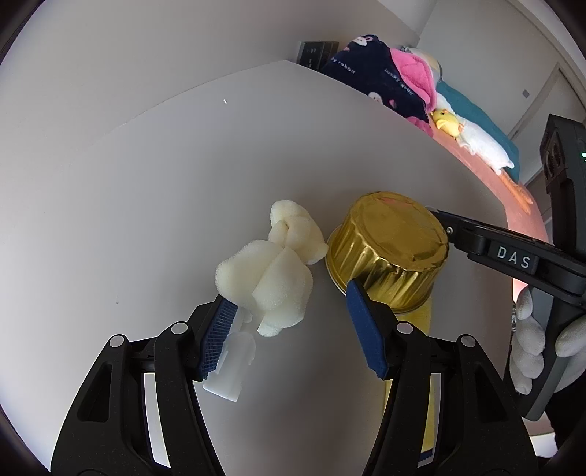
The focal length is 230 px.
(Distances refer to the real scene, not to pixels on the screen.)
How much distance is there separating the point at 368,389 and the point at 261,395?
64mm

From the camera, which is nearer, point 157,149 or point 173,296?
point 173,296

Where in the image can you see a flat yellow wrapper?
[419, 318]

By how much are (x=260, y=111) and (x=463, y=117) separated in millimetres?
1657

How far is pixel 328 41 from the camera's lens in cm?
38.2

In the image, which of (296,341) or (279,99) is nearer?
(296,341)

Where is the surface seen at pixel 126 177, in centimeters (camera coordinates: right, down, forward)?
(-13.6, -4.5, 14.2)

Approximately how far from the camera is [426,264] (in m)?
0.10

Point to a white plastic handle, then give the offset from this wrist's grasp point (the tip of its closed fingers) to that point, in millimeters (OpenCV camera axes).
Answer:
(230,367), offset (-33, 37, -29)

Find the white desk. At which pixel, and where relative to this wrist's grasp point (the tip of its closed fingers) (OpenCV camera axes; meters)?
(147, 205), offset (-0.105, -0.054, 0.005)

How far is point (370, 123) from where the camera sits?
25.9 centimetres

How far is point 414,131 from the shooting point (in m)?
0.29

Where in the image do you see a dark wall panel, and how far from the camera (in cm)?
(317, 51), 37.9 cm

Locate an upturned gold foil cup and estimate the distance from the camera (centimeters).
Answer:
[388,249], 10.7 centimeters

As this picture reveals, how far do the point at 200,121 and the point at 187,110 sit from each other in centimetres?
2.9

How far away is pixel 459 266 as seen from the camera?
0.571 feet

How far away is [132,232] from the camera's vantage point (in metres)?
0.12

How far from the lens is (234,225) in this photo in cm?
14.4

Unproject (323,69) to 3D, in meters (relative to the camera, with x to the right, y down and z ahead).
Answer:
(0.068, -0.377, 0.417)

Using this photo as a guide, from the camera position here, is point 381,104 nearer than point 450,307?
No

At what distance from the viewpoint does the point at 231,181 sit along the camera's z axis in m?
0.16

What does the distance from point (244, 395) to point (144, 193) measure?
15.0cm
